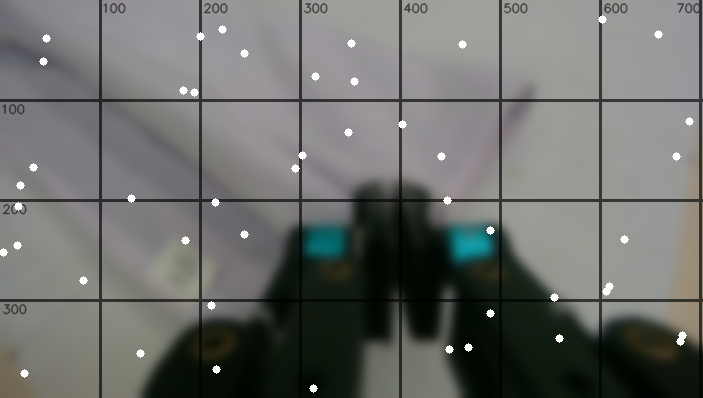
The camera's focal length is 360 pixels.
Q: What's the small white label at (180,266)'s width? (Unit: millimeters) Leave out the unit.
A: 21
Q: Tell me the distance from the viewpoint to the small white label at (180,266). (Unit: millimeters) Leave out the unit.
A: 157
